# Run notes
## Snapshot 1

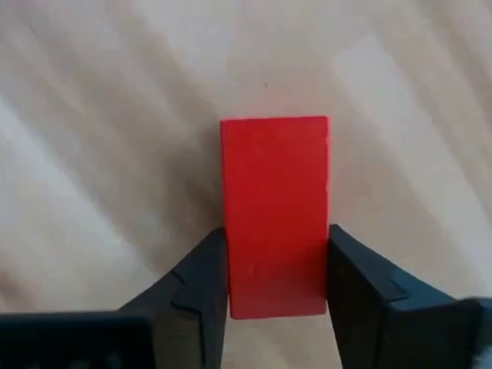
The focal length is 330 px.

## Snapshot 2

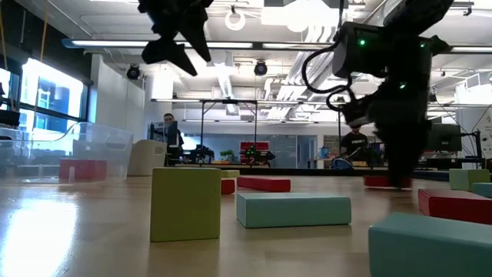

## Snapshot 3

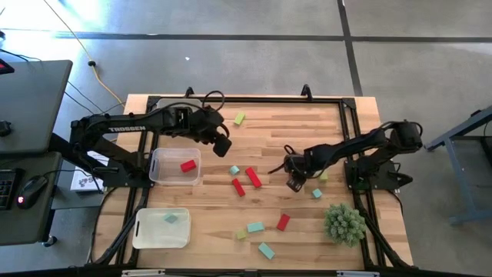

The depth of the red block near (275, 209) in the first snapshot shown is nine centimetres.
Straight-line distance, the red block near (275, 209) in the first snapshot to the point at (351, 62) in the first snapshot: five centimetres.
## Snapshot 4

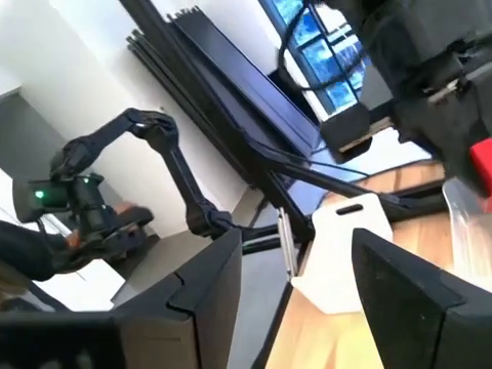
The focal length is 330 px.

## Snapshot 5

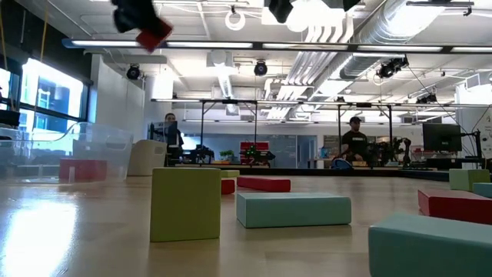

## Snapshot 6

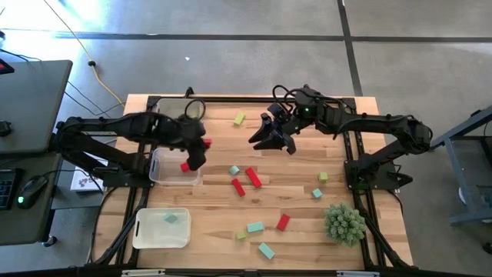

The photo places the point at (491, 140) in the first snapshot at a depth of ten centimetres.
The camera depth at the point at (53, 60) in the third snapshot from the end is three hundred eight centimetres.
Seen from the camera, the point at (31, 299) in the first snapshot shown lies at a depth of twelve centimetres.
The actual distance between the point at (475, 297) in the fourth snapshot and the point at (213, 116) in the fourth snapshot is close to sixty centimetres.
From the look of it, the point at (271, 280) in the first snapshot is nine centimetres from the camera.
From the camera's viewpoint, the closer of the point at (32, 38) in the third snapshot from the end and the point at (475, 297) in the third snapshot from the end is the point at (475, 297) in the third snapshot from the end.
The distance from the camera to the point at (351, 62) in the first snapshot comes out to ten centimetres.
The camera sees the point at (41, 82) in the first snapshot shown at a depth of ten centimetres.
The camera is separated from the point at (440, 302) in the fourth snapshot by six centimetres.
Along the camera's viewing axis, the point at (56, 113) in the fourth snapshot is three hundred thirty-eight centimetres out.
